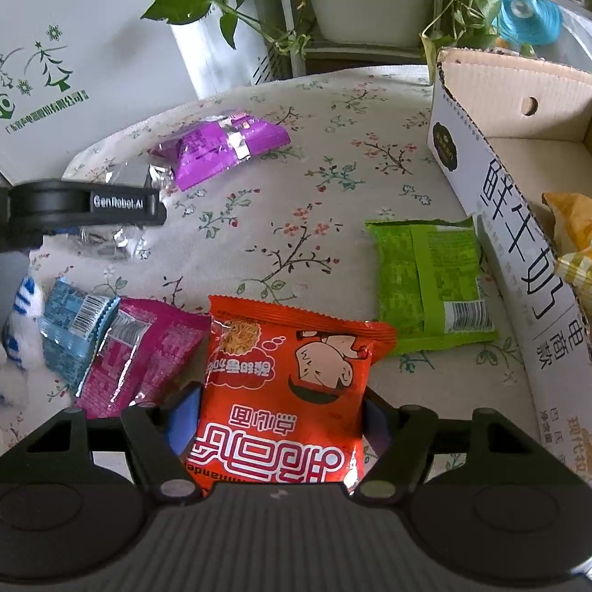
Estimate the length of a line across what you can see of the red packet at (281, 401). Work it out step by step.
Physical size ≈ 6.0 cm
Opposite edges: (203, 391), (362, 413)
Size in pixels = √((362 − 203)² + (413 − 391)²) = 161 px
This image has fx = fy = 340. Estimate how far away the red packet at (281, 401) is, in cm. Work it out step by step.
Distance from the camera = focal length × physical size ÷ size in pixels = 340 × 6.0 ÷ 161 = 12.7 cm
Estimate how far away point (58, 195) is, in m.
0.112
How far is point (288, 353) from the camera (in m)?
0.130
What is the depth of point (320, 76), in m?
0.321
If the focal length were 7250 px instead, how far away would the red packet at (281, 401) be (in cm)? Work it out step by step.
Distance from the camera = focal length × physical size ÷ size in pixels = 7250 × 6.0 ÷ 161 = 270.2 cm
